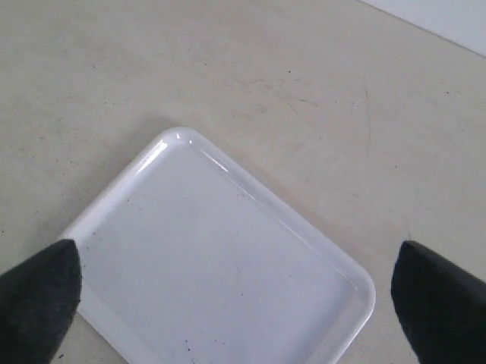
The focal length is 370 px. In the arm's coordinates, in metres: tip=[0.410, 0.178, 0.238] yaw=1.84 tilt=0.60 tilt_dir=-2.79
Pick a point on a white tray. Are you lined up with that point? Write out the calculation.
White tray: pixel (205, 271)
Spot straight below the gripper: (249, 260)
Gap right in the image ≈ -0.041 m
Gap up in the image ≈ -0.009 m
Image right, in the arm's axes = (cos(yaw), sin(yaw)) = (cos(1.84), sin(1.84)) = (-0.266, 0.964)
Image up, in the arm's axes = (-sin(yaw), cos(yaw)) = (-0.964, -0.266)
Move = gap right × image right + gap up × image up = -0.041 × (-0.266, 0.964) + (-0.009) × (-0.964, -0.266) = (0.020, -0.037) m
Target = tip + move = (0.410, 0.178) + (0.020, -0.037) = (0.430, 0.141) m
Length of the move = √(0.020² + (-0.037)²) = 0.042 m
Lined up (within 0.02 m)? 0.042 ≥ 0.02, so no
